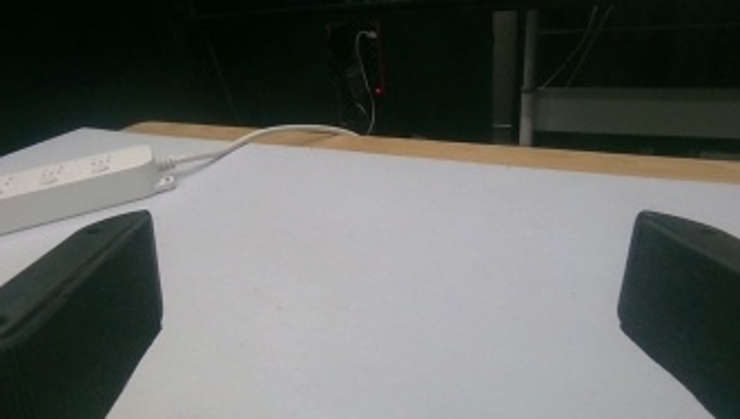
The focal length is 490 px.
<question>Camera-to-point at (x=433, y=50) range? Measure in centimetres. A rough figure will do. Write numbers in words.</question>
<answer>One hundred ninety-four centimetres</answer>
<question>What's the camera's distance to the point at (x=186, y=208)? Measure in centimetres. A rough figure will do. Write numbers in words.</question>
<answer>Forty centimetres</answer>
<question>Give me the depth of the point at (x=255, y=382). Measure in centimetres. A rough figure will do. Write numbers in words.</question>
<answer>Twenty-two centimetres</answer>
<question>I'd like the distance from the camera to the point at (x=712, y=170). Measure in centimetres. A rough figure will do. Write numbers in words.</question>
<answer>Forty-one centimetres</answer>
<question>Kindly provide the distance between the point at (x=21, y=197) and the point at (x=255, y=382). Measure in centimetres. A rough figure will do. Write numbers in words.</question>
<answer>Thirty centimetres</answer>
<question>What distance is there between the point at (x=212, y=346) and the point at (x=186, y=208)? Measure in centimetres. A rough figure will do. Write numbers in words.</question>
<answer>Nineteen centimetres</answer>
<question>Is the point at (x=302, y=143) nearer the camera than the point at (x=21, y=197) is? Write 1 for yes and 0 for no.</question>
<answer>0</answer>
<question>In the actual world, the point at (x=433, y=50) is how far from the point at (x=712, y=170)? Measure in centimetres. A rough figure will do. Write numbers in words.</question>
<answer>One hundred sixty-five centimetres</answer>
